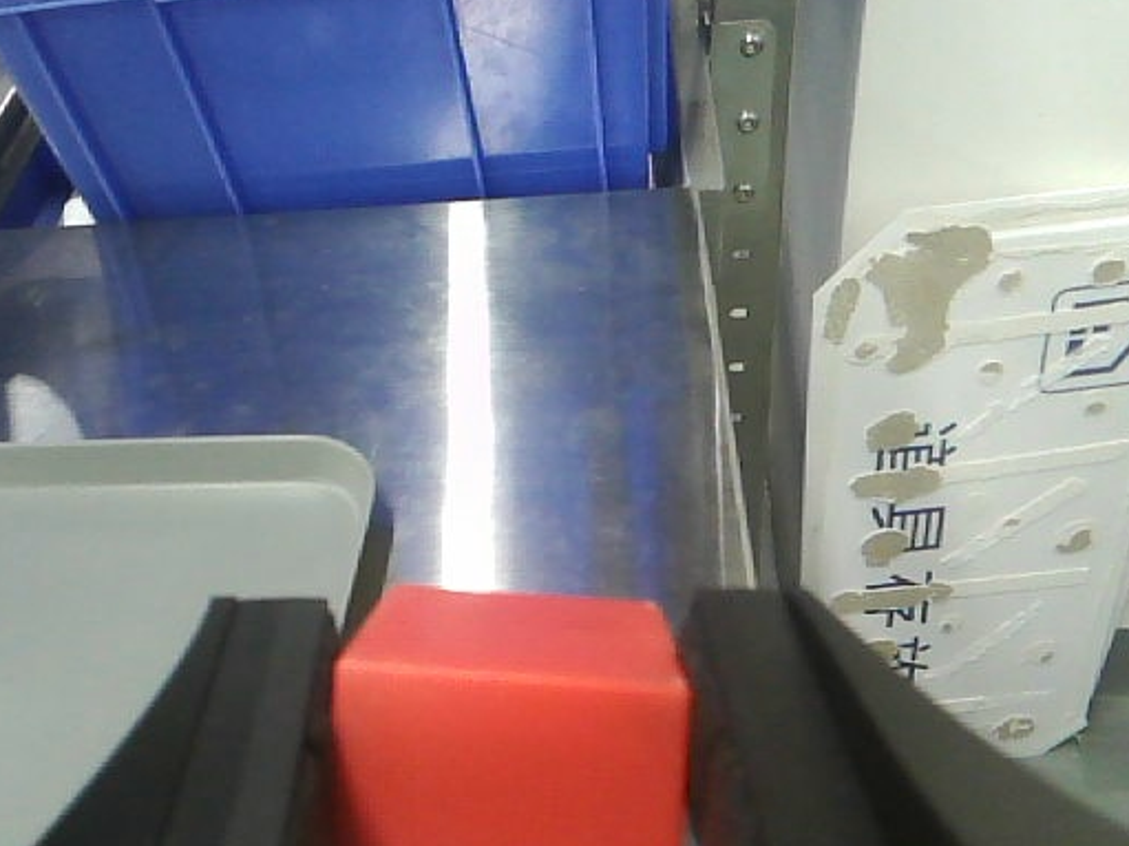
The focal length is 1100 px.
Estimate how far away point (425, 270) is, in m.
0.520
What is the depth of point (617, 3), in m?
0.496
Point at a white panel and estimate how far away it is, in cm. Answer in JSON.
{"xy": [1006, 453], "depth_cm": 91.7}
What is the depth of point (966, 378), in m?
0.870
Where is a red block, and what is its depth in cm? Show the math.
Pixel: (509, 765)
Opposite edges: (337, 761), (686, 771)
Span in pixels = sqrt((686 - 337)**2 + (771 - 761)**2) = 349 px
Actual span ~ 3.2 cm
Depth = focal length * actual span / span in pixels = 1100 * 3.2 / 349 = 10.1 cm
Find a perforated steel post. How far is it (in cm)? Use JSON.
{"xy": [752, 210], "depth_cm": 72.9}
